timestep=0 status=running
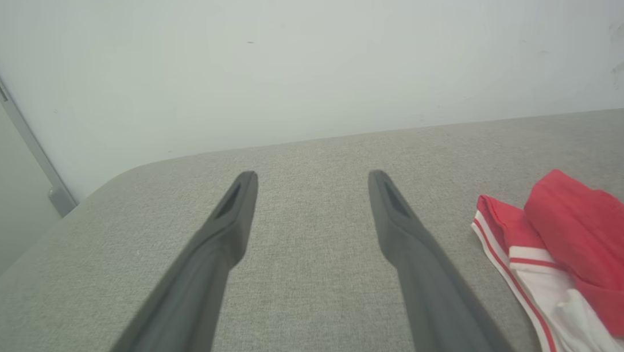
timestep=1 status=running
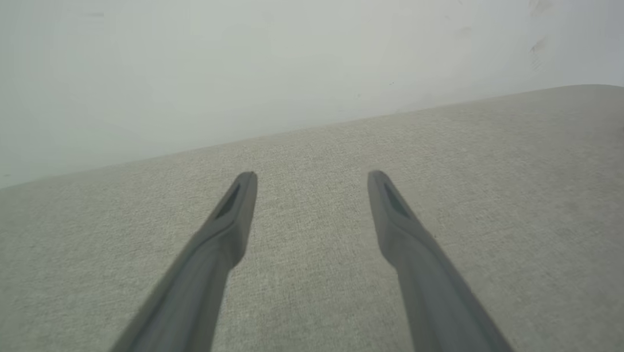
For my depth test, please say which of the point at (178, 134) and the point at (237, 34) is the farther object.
That would be the point at (178, 134).
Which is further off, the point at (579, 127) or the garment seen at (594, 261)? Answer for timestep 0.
The point at (579, 127) lies farther out.
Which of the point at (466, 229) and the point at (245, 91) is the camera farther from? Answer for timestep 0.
Looks like the point at (245, 91).
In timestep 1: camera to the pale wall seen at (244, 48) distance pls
47.5 cm, roughly.
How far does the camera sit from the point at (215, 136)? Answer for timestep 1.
Somewhere near 54.9 cm.
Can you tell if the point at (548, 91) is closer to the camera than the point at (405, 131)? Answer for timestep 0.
Nope.
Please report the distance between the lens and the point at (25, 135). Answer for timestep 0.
Its depth is about 71.8 cm.
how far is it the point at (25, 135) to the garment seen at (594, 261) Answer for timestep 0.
I'd say 107.8 cm.
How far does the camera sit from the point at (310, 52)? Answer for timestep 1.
50.2 cm or so.
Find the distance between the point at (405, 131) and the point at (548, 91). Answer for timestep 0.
Roughly 45.5 cm in a straight line.
